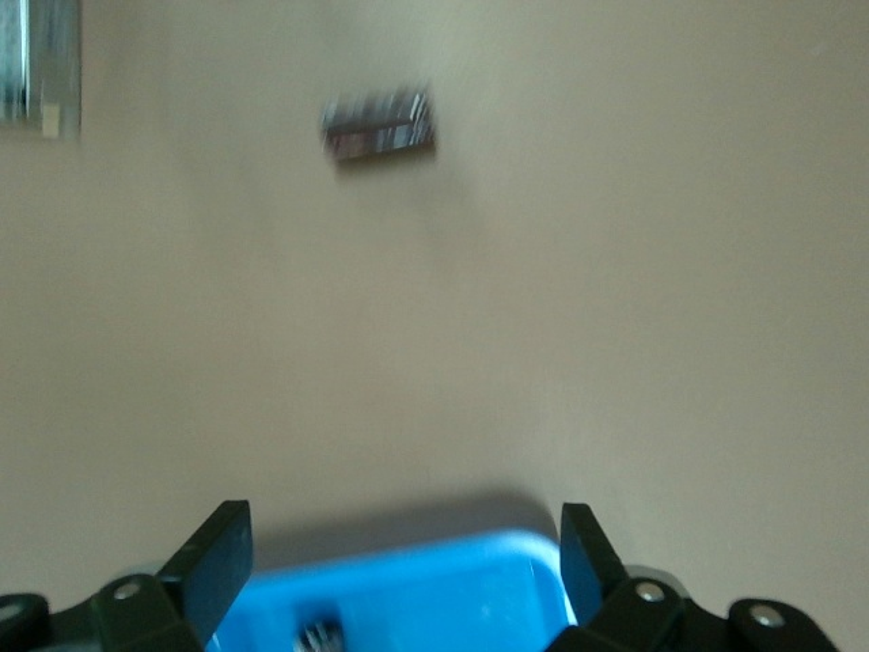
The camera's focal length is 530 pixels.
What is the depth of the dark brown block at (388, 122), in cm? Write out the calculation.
Physical size ~ 6.0 cm
Endpoints: (322, 135), (430, 115)
Apparent size = sqrt((430 - 322)**2 + (135 - 115)**2) = 110 px
Distance from the camera = focal length * physical size / apparent size = 530 * 6.0 / 110 = 28.9 cm
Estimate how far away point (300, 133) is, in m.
0.314
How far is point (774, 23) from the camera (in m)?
0.298
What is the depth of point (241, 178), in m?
0.317
